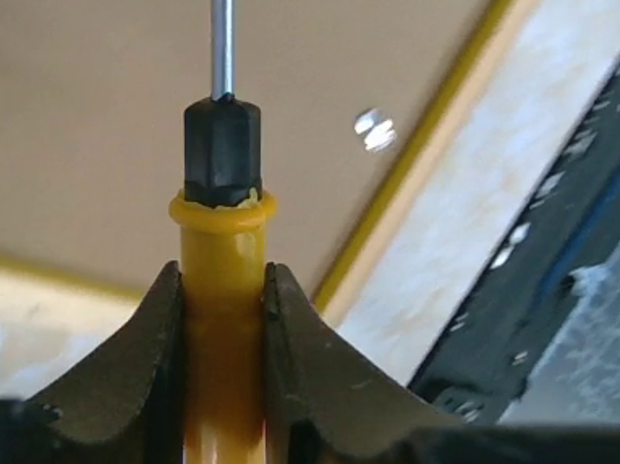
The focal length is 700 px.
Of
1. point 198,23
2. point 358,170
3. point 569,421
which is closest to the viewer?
point 198,23

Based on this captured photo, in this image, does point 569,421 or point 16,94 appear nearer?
point 16,94

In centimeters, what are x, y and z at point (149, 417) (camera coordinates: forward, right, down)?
(8.8, -2.0, 2.3)

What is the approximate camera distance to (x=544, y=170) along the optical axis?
1.324ft

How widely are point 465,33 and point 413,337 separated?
179 millimetres

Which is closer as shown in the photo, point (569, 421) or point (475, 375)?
point (475, 375)

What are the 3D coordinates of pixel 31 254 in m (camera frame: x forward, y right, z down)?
(0.216, -0.089, 0.007)

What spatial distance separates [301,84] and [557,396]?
39.7 cm

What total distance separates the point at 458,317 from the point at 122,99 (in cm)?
27.2

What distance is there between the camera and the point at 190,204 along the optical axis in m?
0.121

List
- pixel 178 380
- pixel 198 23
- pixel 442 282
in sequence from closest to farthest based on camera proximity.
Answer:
pixel 178 380 → pixel 198 23 → pixel 442 282

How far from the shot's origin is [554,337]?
49.6cm

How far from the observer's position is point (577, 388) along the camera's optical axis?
1.877 feet

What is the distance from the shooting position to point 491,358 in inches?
18.19

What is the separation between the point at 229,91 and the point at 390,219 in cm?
19.2

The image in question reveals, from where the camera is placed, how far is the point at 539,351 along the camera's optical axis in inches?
19.39

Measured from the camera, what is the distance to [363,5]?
0.252 metres

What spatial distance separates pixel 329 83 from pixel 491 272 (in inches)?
7.96

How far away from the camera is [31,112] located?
19.4 cm

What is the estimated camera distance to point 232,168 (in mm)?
117

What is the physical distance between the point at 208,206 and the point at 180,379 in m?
0.030

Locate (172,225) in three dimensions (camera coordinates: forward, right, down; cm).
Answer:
(24.6, -4.9, -0.2)

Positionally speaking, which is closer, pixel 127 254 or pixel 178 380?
pixel 178 380
